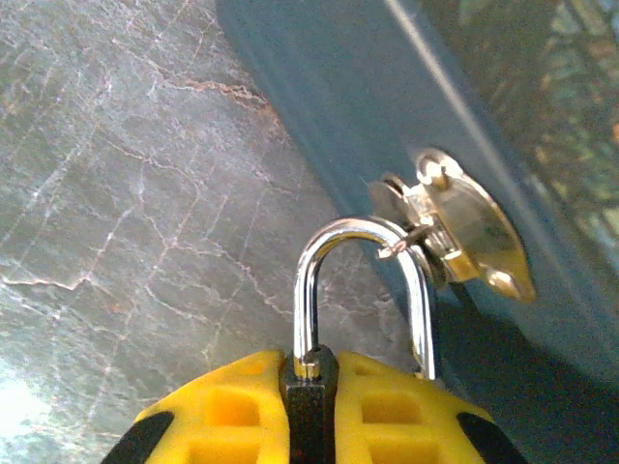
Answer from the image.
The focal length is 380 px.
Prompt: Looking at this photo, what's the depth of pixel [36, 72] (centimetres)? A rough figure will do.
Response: 10

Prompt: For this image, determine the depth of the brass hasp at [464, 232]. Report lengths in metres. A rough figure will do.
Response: 0.05

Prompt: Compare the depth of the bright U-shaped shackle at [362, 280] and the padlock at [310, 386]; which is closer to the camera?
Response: padlock

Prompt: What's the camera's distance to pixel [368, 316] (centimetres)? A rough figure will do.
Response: 11

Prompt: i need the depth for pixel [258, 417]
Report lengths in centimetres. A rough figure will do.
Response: 7

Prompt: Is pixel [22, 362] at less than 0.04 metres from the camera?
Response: nope

